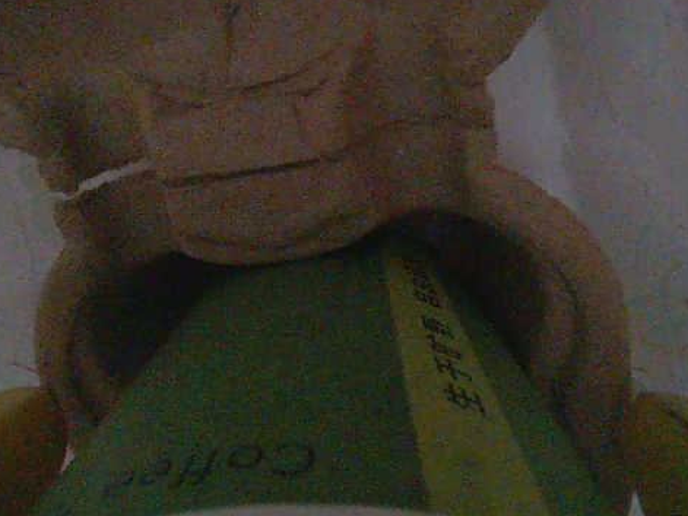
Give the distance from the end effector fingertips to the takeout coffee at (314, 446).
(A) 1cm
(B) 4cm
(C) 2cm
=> B
